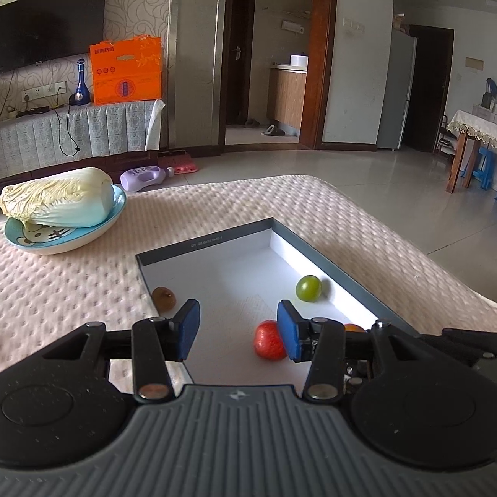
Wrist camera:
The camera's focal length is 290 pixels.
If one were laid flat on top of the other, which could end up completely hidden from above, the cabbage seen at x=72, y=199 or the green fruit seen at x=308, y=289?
the green fruit
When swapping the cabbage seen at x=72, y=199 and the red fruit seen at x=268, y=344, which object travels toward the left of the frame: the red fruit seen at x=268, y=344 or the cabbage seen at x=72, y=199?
the red fruit
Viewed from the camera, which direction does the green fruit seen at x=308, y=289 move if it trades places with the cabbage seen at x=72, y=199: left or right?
left
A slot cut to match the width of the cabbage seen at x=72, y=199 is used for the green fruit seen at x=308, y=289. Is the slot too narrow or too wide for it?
too wide
